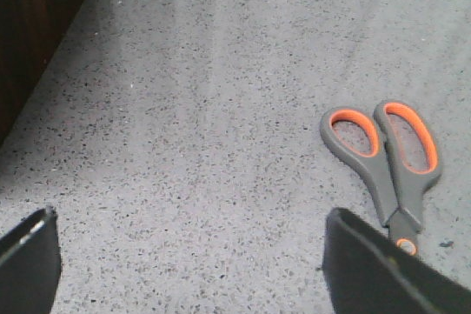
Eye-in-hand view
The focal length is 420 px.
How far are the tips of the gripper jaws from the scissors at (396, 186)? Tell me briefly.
The gap between the jaw tips and the scissors at (396, 186) is about 20.2 cm.

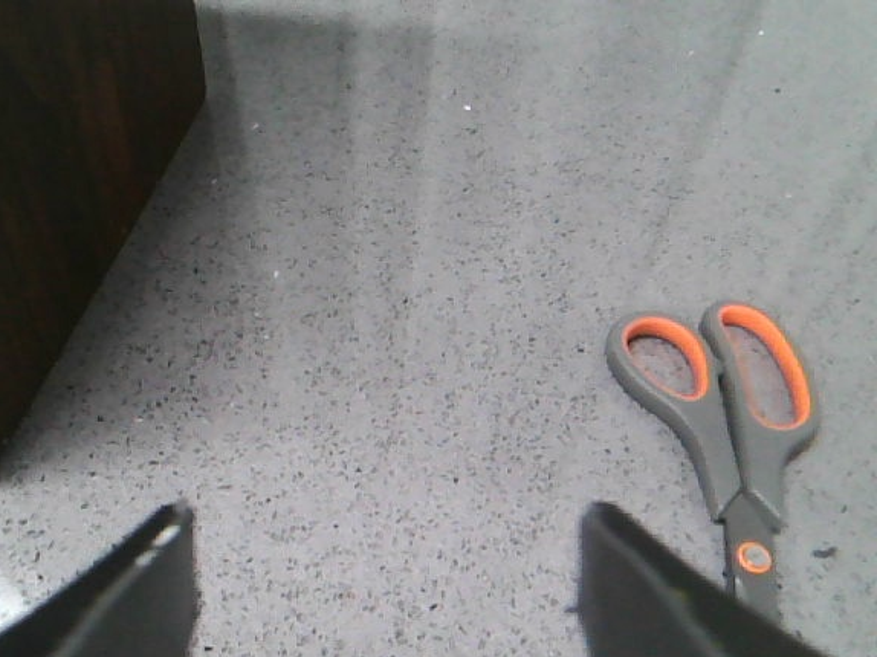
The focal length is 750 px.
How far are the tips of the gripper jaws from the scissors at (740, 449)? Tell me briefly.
The gap between the jaw tips and the scissors at (740, 449) is about 20.1 cm.

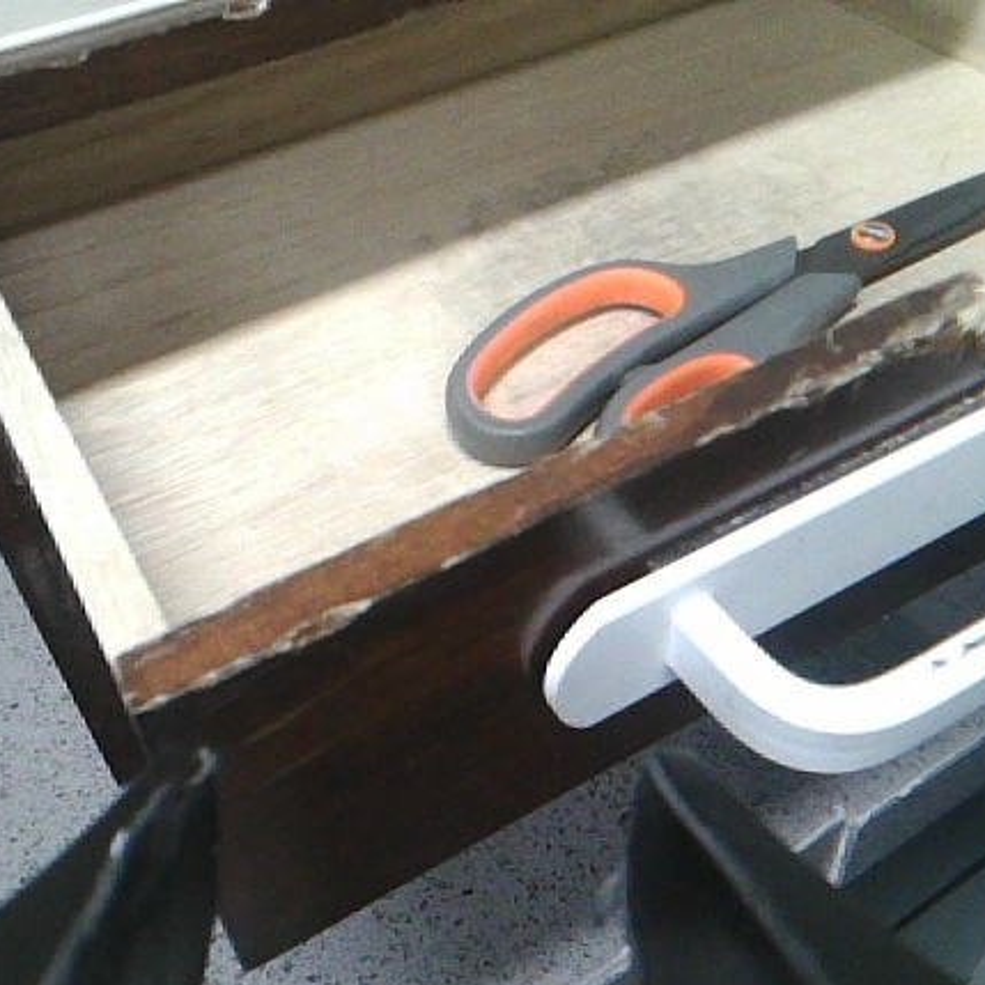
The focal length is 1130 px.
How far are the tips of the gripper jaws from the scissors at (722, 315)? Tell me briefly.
The gap between the jaw tips and the scissors at (722, 315) is about 19.0 cm.

